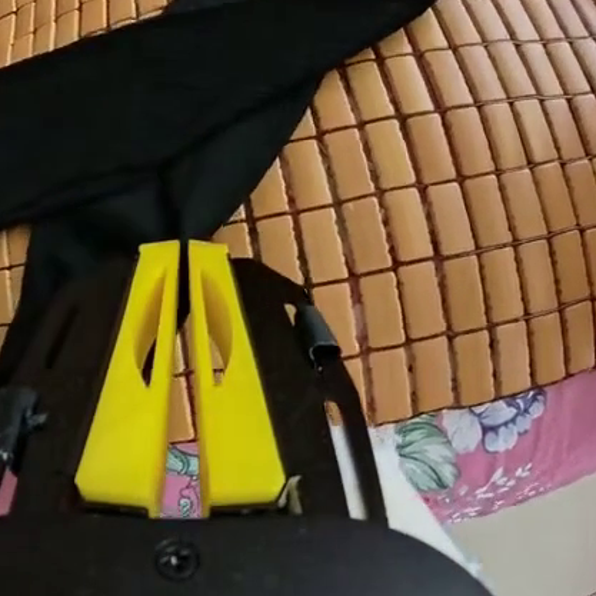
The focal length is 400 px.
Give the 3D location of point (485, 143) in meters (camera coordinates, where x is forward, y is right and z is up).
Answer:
(0.201, 0.105, 0.078)

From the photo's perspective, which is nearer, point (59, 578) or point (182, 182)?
point (59, 578)

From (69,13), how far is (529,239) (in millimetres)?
333

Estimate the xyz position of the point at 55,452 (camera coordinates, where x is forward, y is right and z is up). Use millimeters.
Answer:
(57, -39, -28)

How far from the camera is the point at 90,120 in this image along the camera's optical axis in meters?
0.199

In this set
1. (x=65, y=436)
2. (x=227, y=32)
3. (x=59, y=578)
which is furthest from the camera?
(x=227, y=32)

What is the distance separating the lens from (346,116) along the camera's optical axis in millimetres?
203

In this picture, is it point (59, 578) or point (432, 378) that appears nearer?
point (59, 578)

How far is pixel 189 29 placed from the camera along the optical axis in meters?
0.197

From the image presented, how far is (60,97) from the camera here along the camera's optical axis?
19.9 centimetres

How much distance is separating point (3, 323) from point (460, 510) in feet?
0.989

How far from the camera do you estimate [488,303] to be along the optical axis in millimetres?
202

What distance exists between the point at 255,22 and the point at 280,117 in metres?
0.063

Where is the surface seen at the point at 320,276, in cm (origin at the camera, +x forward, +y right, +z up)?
(20.4, 1.2, 1.1)

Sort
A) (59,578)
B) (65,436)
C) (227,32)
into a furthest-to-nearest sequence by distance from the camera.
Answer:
(227,32) → (65,436) → (59,578)

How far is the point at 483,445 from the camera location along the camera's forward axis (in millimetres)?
206

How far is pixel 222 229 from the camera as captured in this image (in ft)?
0.673

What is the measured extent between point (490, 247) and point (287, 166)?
0.378 ft

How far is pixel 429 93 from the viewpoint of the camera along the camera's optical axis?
20.2 centimetres

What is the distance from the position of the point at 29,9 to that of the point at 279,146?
243 millimetres

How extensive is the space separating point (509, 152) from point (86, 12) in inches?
11.31

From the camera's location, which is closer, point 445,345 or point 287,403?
point 287,403

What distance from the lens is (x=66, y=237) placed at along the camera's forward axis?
0.671 feet
